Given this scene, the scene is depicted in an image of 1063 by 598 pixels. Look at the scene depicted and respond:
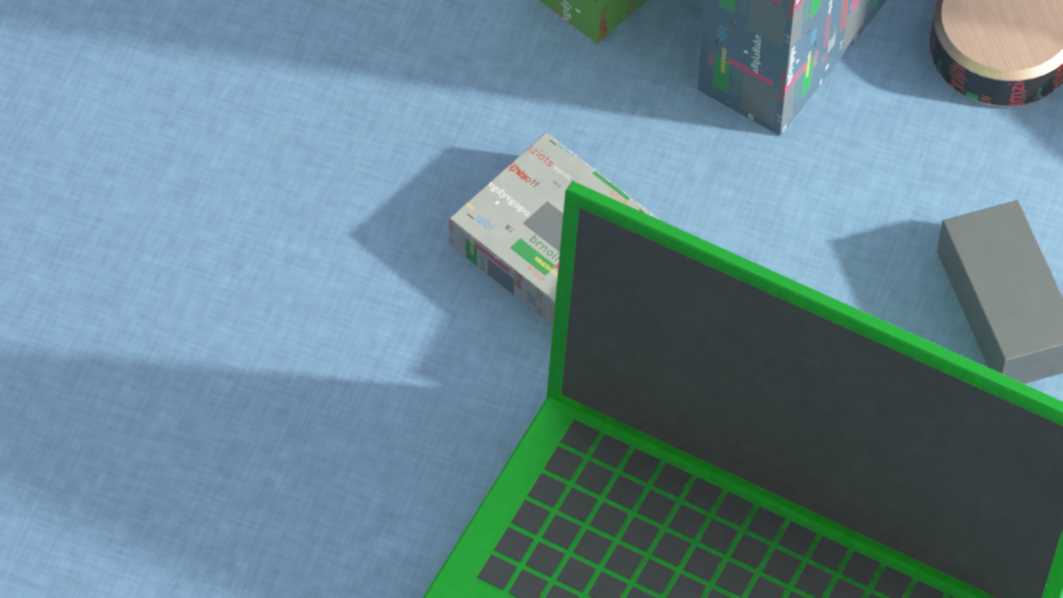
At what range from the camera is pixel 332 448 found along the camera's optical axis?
2068mm

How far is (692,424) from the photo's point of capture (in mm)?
2022

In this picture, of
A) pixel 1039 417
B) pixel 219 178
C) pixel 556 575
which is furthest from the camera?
pixel 219 178

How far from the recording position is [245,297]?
211.9cm

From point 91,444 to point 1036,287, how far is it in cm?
53.1

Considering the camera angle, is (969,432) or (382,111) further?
(382,111)

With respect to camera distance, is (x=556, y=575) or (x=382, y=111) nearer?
(x=556, y=575)

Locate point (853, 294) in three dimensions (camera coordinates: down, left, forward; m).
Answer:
(-0.003, -0.182, 2.122)

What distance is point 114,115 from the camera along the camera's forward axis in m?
2.184

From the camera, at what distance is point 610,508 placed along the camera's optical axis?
2034 mm

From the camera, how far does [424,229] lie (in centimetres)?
214.4

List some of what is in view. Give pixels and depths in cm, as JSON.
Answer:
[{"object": "block", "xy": [1005, 291], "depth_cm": 208.3}]

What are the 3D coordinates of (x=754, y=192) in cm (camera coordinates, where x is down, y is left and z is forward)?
(-6.1, -12.8, 215.8)

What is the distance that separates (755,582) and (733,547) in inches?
0.96

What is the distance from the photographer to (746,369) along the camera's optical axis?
195.9 centimetres

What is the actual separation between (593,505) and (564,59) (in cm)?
30.5

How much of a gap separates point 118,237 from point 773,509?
410 mm

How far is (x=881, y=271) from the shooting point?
83.86 inches
